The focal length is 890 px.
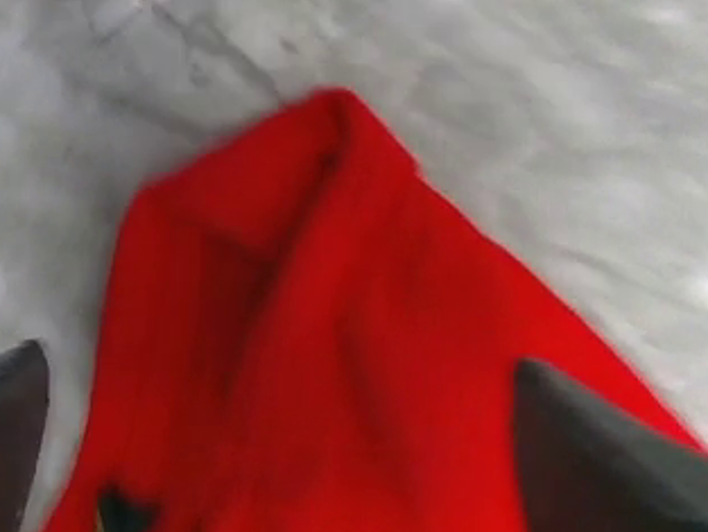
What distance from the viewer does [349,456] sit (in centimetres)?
22.2

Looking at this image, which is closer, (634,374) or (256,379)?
(256,379)

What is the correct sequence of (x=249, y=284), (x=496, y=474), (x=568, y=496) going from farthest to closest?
(x=496, y=474) → (x=249, y=284) → (x=568, y=496)

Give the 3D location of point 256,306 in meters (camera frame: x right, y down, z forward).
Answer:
(-0.023, 0.009, 0.203)

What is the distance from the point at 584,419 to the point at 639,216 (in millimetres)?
127

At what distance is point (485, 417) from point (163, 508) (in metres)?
0.08

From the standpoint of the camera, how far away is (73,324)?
7.62 inches

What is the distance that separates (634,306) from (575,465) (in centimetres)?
13.3

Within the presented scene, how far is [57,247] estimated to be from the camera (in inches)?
7.35

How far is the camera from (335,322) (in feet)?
0.68

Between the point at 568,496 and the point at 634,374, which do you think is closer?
the point at 568,496

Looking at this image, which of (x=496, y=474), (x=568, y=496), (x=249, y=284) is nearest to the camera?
(x=568, y=496)

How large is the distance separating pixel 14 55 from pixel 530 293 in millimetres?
129

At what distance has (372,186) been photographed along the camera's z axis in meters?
0.20

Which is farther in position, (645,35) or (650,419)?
(650,419)

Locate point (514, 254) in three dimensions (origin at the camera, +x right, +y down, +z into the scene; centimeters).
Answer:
(3.9, -0.3, 22.1)

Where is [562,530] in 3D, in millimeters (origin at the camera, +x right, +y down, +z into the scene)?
(28, 36, 121)

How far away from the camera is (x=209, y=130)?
18.8 cm

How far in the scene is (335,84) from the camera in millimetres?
193

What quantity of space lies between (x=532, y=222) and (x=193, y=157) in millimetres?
85

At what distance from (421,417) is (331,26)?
0.10m

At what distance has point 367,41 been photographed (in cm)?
19.2

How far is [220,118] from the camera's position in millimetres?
188
